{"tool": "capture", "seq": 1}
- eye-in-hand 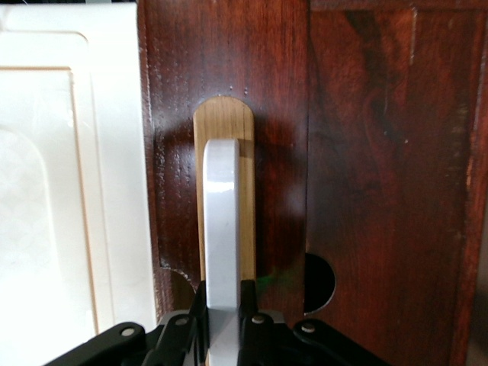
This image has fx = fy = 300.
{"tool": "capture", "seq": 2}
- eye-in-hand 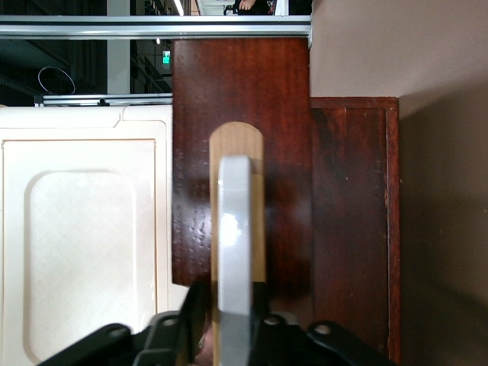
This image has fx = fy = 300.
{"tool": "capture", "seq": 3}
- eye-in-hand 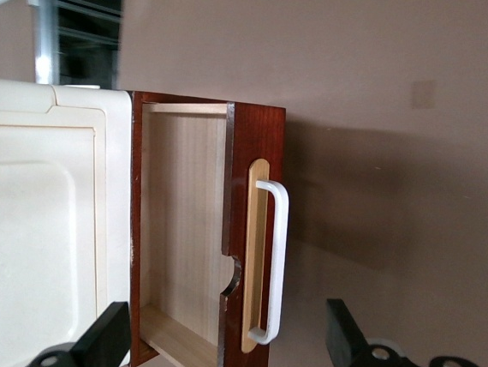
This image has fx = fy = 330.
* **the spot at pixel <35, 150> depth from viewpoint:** 30.5cm
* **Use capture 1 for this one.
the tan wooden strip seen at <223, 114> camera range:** 15.2cm
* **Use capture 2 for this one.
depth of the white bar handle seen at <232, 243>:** 12.8cm
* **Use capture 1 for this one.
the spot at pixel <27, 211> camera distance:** 18.1cm
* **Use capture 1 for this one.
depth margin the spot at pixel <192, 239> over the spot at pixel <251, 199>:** 3.1cm
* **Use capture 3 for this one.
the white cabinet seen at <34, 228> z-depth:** 31.9cm
